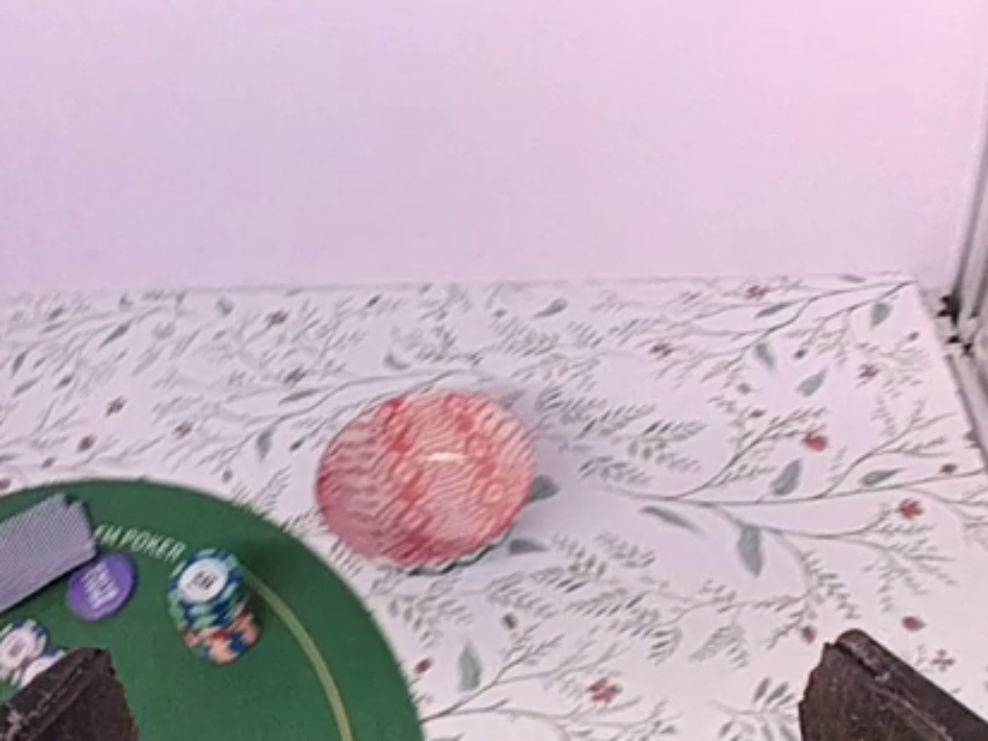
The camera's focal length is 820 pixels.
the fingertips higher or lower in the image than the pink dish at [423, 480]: Lower.
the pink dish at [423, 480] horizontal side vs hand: Left.
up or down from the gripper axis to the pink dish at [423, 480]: Down.
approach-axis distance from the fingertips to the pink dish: 31 centimeters.
